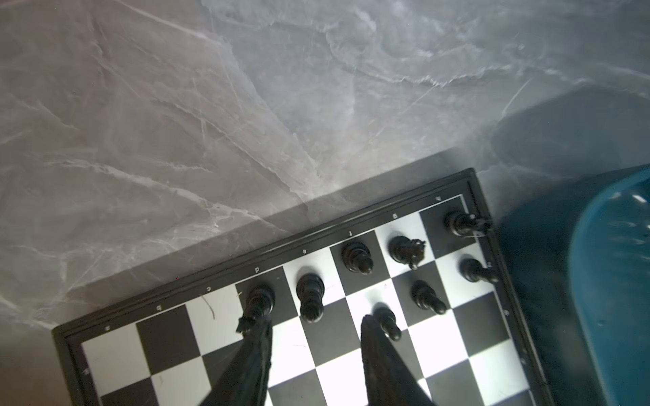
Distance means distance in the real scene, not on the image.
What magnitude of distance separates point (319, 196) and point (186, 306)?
12.0 centimetres

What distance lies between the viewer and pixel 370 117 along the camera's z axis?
0.193 meters

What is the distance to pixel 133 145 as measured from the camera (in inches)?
7.17

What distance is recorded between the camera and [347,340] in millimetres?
162

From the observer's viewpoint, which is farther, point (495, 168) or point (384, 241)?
point (495, 168)

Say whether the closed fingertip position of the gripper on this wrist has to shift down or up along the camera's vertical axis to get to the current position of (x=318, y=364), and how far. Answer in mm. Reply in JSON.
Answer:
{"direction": "down", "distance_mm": 58}

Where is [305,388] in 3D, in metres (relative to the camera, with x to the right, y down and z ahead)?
(-0.009, 0.124, 0.159)

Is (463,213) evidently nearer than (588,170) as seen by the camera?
Yes

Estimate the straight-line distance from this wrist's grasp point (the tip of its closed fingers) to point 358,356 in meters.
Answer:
0.092

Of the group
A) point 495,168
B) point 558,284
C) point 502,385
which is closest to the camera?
point 558,284

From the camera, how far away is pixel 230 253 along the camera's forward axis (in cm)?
18.1

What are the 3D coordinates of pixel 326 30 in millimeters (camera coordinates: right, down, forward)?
(8, -134, 195)

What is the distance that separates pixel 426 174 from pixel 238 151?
157 millimetres

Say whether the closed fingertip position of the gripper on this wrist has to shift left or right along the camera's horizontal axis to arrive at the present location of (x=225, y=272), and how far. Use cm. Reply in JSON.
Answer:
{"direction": "left", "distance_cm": 6.4}

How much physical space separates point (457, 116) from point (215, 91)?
0.205 meters

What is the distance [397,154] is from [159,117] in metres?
0.197

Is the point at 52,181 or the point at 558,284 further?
the point at 52,181

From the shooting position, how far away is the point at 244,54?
0.190m

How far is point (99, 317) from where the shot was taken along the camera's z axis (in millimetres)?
154

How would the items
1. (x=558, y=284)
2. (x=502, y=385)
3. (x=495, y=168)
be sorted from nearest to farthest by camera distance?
(x=558, y=284) → (x=502, y=385) → (x=495, y=168)

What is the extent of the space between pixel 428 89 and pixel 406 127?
0.037 meters

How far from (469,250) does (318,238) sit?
113 millimetres

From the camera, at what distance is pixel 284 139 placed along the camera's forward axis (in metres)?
0.188

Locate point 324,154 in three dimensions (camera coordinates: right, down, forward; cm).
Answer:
(0.6, -3.4, 18.9)

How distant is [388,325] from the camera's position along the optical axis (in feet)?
0.485

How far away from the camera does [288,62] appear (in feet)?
0.629

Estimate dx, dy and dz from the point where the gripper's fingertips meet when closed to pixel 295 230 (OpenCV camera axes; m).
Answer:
(-0.017, -0.027, 0.091)
